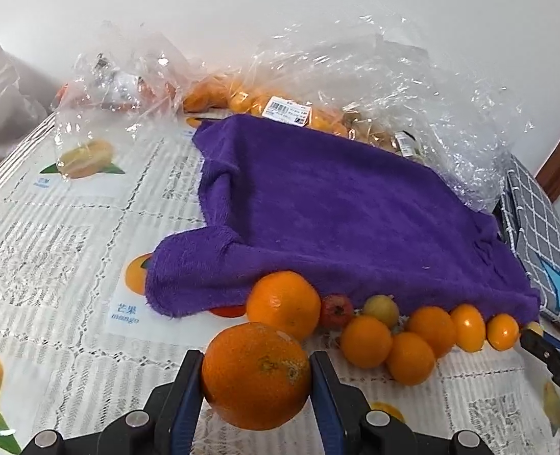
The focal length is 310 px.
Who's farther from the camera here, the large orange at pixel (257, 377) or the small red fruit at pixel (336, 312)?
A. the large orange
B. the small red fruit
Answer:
B
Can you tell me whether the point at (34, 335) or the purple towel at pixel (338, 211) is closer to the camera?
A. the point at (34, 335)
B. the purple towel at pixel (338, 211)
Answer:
A
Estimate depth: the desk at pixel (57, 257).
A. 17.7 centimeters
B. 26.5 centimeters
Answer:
A
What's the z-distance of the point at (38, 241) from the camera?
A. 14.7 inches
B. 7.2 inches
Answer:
B
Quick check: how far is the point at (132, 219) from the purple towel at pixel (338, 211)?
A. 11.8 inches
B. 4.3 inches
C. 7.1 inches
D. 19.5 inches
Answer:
C
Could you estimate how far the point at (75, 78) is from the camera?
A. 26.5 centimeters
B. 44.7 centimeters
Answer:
A
